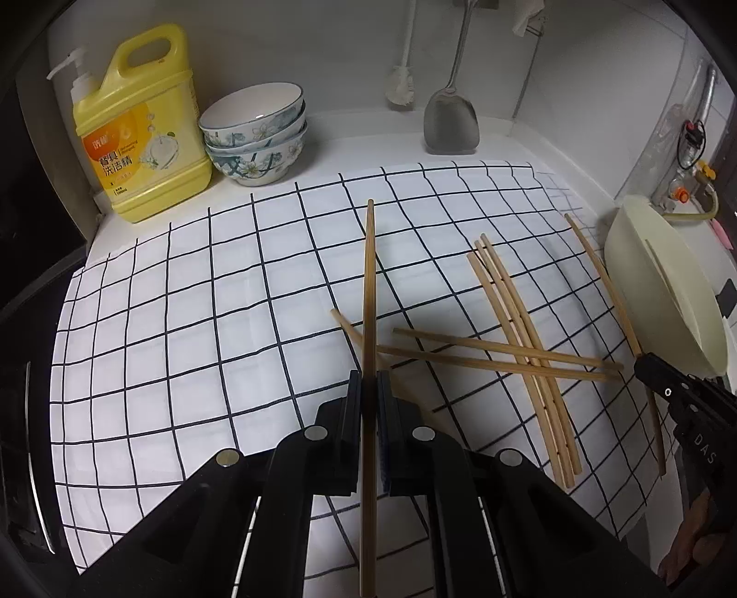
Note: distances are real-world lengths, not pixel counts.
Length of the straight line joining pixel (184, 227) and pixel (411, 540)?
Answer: About 32.7 centimeters.
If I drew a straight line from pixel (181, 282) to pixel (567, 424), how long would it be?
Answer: About 34.4 centimeters.
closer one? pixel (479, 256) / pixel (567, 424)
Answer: Pixel (567, 424).
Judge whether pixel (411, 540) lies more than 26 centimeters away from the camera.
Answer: No.
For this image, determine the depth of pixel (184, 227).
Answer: About 23.4 centimeters.
